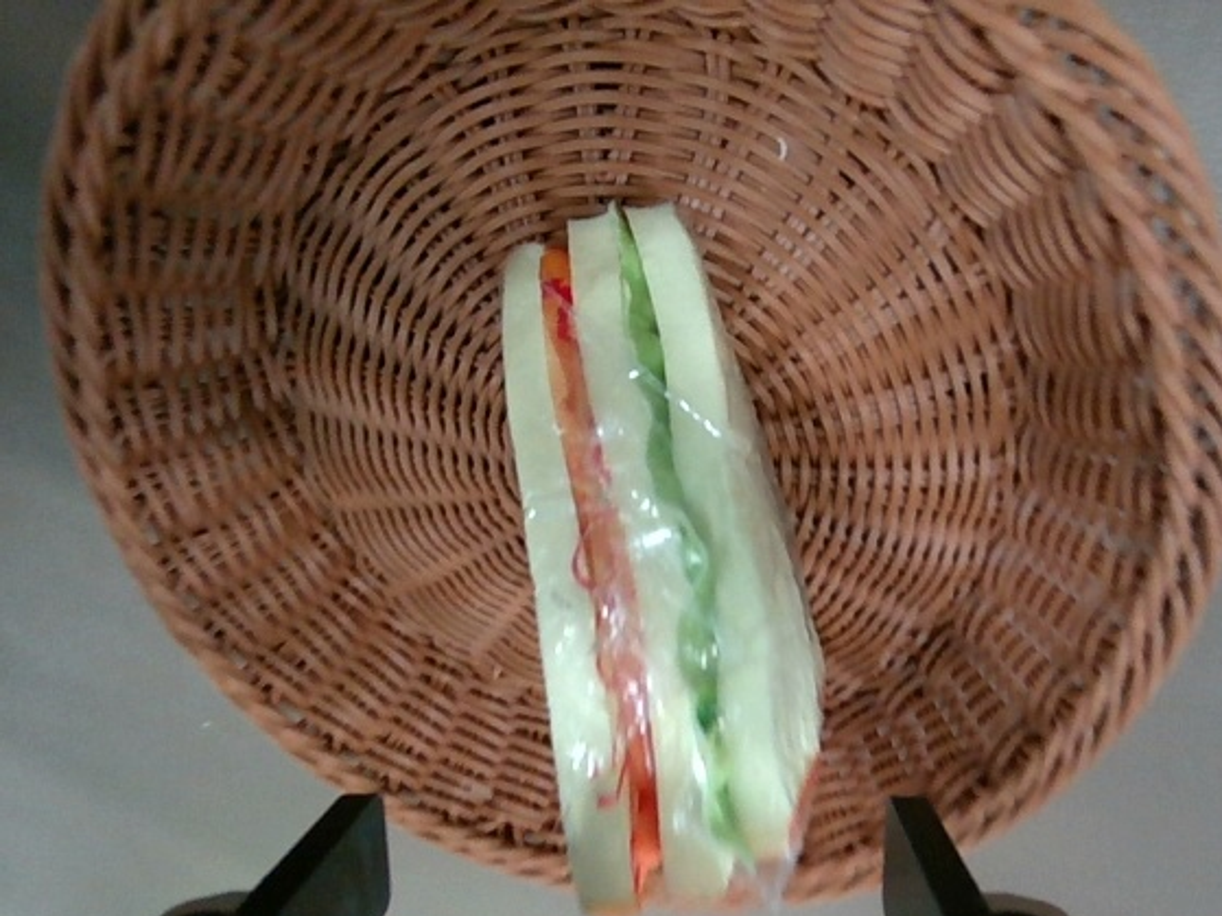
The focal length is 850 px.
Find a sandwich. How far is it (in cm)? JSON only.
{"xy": [656, 569], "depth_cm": 17.3}
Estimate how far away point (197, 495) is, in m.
0.251
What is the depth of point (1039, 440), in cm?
22.2
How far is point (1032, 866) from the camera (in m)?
0.326
